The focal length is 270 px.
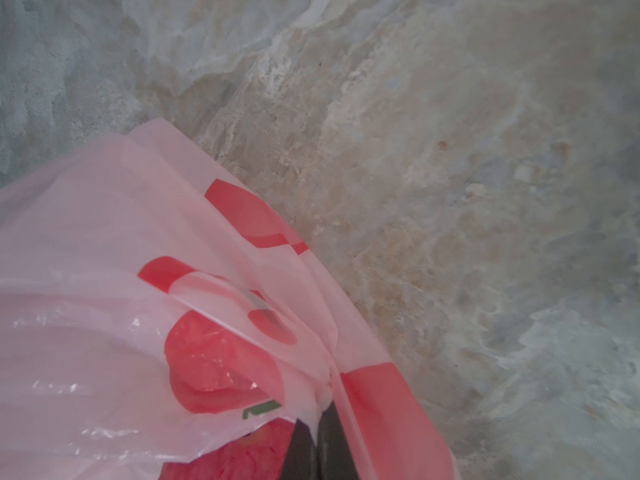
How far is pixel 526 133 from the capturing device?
10.3cm

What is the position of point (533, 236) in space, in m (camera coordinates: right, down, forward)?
(0.083, -0.001, 0.107)

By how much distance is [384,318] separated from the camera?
5.21 inches

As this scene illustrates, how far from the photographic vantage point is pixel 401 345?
131 mm

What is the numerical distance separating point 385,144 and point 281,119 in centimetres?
5.4

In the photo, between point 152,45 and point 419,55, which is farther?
point 152,45

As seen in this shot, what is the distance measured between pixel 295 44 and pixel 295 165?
0.051 meters

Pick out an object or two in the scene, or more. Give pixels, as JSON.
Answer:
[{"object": "apple", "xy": [235, 461]}, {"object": "bag", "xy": [68, 291]}]

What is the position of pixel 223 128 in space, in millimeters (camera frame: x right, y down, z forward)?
(-54, -57, 151)

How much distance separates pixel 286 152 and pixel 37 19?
219 millimetres

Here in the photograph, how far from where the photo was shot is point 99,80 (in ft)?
0.596

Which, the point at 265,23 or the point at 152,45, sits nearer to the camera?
the point at 265,23

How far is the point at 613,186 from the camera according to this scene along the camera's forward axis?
9.7 cm

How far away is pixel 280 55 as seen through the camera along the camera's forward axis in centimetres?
13.4

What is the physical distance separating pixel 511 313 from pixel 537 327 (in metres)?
0.011

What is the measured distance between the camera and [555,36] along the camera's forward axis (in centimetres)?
9.7

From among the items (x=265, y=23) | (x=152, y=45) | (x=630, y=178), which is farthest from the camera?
(x=152, y=45)

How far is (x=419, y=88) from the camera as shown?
0.114 meters
